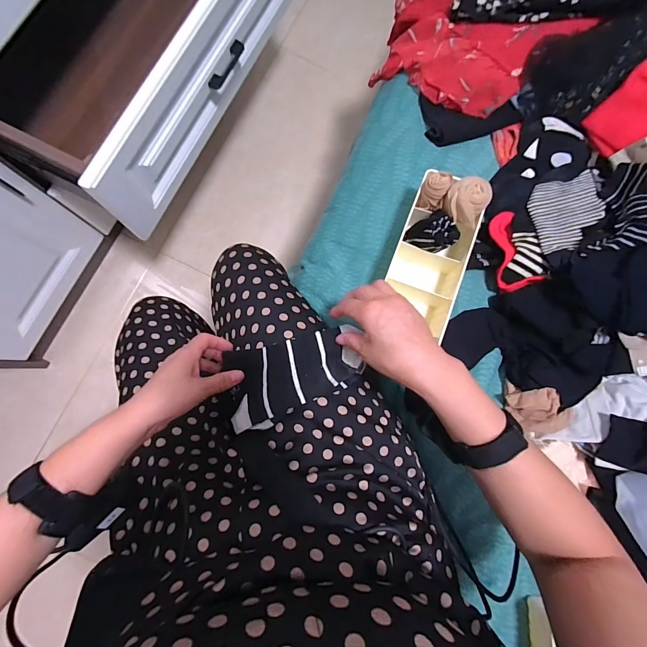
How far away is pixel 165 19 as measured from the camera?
0.706m

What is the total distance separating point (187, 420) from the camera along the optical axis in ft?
1.434

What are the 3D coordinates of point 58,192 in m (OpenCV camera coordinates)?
(-0.560, -0.277, 0.707)

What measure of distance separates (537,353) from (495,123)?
0.362 m

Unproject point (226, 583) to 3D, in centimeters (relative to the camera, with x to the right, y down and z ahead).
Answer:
(-7.2, 19.1, 24.7)

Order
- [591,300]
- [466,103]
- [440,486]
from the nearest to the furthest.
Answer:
1. [591,300]
2. [440,486]
3. [466,103]

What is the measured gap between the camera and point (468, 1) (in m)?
0.526

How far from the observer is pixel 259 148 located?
3.528ft

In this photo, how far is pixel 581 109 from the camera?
19.74 inches

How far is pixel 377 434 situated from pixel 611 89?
0.593 m

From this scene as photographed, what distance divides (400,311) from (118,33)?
830mm

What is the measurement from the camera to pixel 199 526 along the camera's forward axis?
0.318 meters

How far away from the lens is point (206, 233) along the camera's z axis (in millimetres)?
1007

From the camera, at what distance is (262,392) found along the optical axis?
38.9 centimetres

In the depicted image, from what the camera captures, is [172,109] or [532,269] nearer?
[532,269]

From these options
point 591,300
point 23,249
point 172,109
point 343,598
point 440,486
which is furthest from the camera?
point 23,249

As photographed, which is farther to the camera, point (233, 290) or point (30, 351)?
point (30, 351)

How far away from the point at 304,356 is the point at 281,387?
44 millimetres

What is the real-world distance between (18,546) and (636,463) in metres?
0.614

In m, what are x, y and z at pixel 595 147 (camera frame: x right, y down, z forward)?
(0.406, -0.262, 0.499)

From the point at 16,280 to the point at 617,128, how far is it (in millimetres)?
1121

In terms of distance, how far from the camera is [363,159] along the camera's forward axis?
55.6cm

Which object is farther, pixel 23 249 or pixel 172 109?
pixel 23 249
